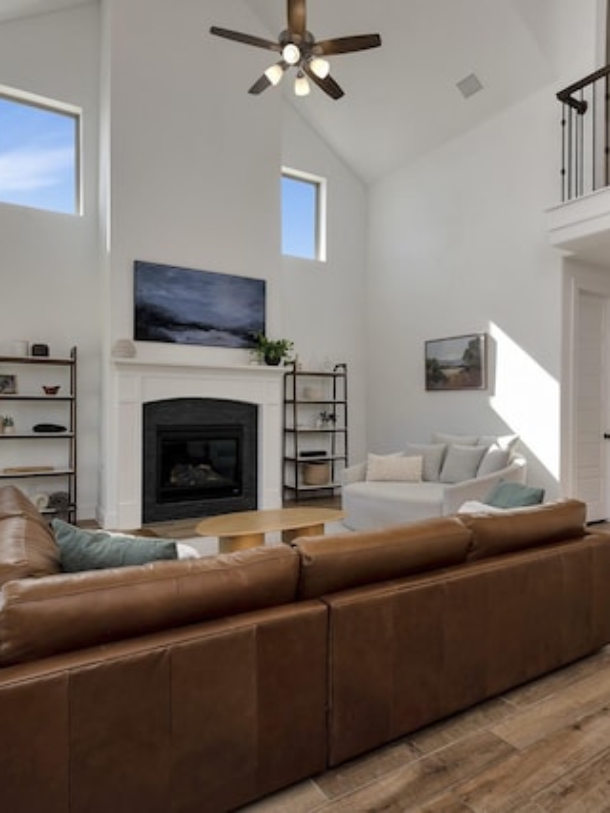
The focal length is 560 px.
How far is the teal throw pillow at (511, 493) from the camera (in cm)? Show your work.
Edges: (488, 494), (544, 498)
Physical span ≈ 29.9 cm
Span in pixels = √((544 − 488)² + (498 − 494)²) = 56 px
Depth = focal length × physical span ÷ span in pixels = 560 × 29.9 ÷ 56 = 299.0 cm
